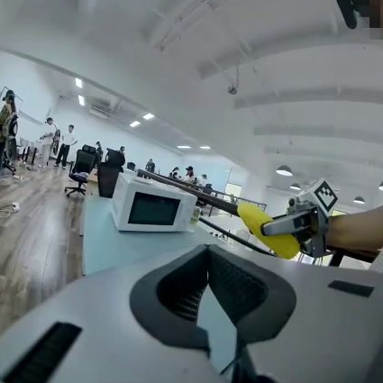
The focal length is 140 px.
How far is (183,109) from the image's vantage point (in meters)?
2.702

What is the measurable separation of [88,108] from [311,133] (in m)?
8.615

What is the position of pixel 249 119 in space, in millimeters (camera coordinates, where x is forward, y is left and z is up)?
(3877, -1916, 2387)

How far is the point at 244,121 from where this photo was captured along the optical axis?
13.592ft

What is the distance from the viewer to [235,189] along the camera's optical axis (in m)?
5.339

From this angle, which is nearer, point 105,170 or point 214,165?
point 105,170

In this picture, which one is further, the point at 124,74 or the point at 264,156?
the point at 264,156

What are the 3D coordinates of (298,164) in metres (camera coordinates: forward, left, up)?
(4.973, -4.812, 1.159)

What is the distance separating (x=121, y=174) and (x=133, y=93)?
2117mm

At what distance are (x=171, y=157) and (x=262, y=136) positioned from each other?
173.94 inches

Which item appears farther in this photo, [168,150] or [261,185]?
[168,150]

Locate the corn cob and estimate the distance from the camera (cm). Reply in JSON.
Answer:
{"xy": [260, 223], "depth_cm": 23.2}

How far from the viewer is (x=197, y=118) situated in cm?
301.0

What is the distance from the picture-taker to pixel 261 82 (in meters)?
2.281

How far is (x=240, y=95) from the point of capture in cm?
299.6

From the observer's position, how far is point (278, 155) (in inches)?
194.31

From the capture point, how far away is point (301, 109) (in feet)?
8.147

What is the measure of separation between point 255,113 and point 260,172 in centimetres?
290.4
